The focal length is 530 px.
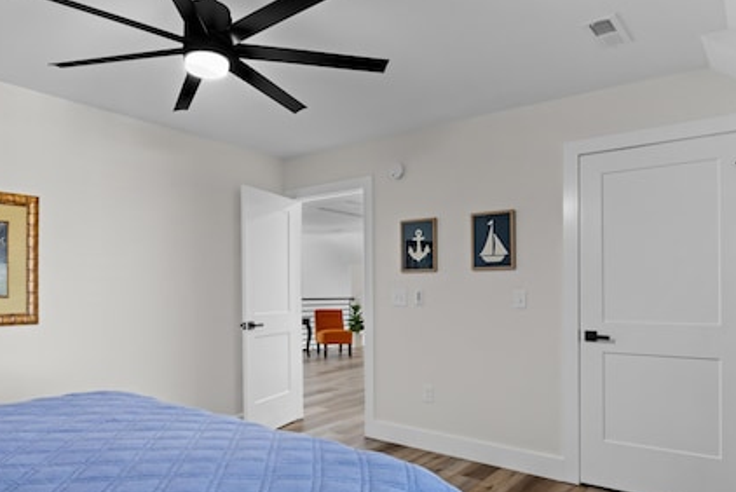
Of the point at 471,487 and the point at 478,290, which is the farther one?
the point at 478,290

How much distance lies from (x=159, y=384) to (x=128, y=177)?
1476mm

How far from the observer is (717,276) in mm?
3025

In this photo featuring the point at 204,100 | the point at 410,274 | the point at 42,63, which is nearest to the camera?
the point at 42,63

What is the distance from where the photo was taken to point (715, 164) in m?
3.06

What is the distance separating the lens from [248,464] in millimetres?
1293

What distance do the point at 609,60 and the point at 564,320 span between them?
1.48 metres

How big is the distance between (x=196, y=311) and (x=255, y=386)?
787 mm

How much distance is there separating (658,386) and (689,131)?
1403mm

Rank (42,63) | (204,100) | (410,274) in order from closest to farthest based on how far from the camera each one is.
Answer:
(42,63) → (204,100) → (410,274)

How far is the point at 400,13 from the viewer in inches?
94.3

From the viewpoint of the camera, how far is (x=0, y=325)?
281 cm

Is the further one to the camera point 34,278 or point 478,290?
point 478,290

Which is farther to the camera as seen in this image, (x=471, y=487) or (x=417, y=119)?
(x=417, y=119)

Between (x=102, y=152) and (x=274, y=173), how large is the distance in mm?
1639

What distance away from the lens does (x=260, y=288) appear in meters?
4.31

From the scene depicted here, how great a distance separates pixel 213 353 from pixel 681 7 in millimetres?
3451

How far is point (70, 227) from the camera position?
10.5 feet

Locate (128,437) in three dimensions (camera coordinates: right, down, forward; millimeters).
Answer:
(-749, 596, 1541)

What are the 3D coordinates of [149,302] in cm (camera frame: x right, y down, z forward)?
(-155, 40, 359)

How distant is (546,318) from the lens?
11.4 feet

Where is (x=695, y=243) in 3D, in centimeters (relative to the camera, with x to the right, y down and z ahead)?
(174, 0, 308)

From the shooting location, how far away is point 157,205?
3.71 metres
